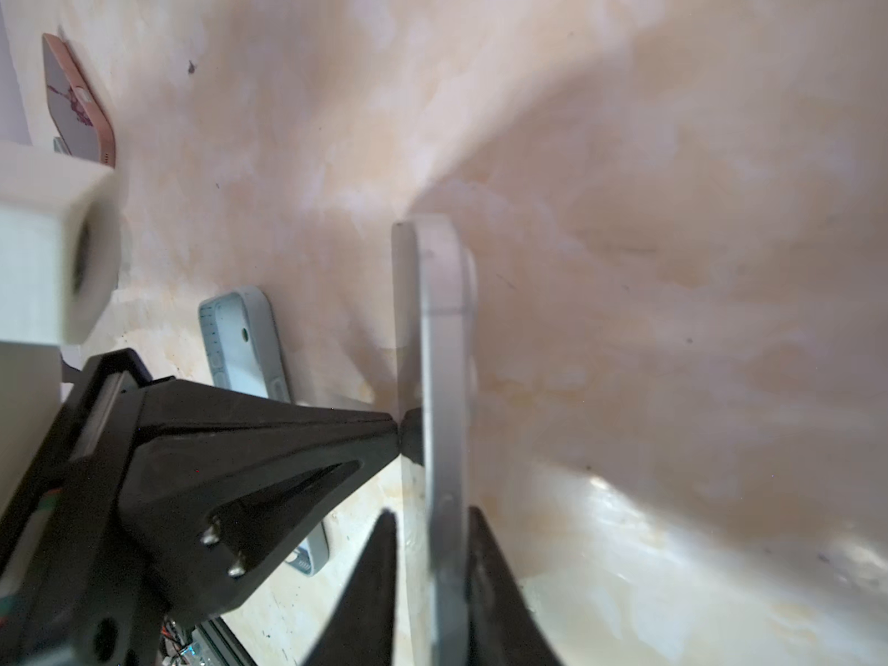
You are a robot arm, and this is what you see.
wrist-cam gripper alignment to the bare phone at column 82, row 123 - 29.8 cm left, 8.6 cm up
the bare phone at column 82, row 123 approach depth from the gripper tips - 28.7 cm
